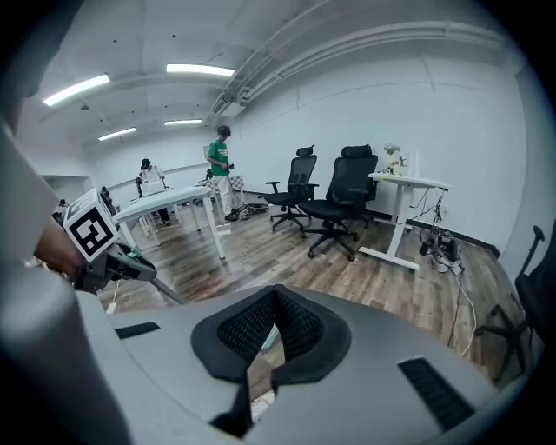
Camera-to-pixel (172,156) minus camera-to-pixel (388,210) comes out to 219 cm.
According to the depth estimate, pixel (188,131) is 403 cm from the camera.
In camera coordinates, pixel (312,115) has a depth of 215 cm.
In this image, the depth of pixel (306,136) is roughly 244 cm.
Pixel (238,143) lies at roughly 434 cm from the camera.
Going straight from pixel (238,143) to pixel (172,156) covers 261 cm.
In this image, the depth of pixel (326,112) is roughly 194 cm.
